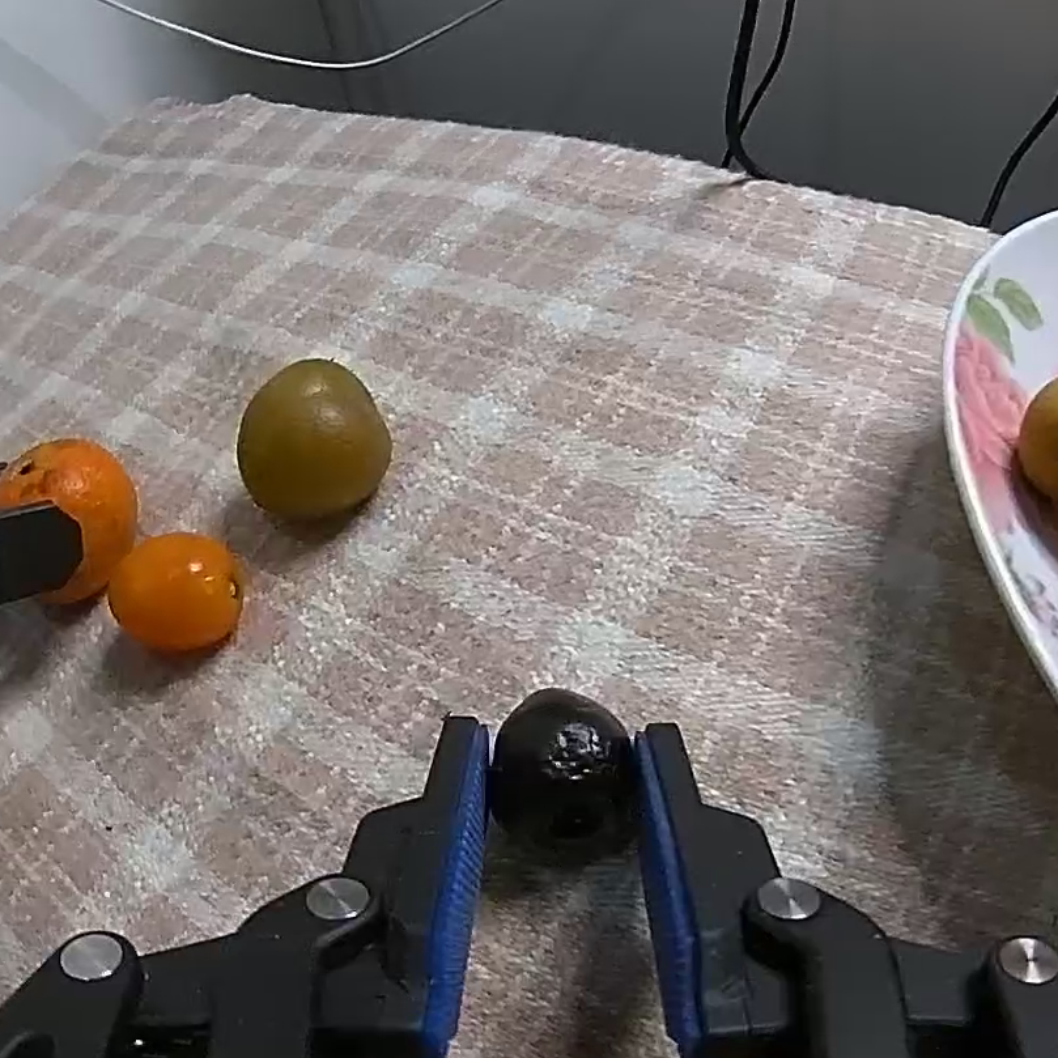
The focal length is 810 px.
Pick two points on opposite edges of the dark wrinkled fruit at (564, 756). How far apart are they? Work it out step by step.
True size ≈ 2.5 cm
Endpoints: (564, 691), (564, 852)
Size in the image = 852 - 691 = 161 px
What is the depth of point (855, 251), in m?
0.197
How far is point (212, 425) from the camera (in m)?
0.192
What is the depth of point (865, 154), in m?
0.327
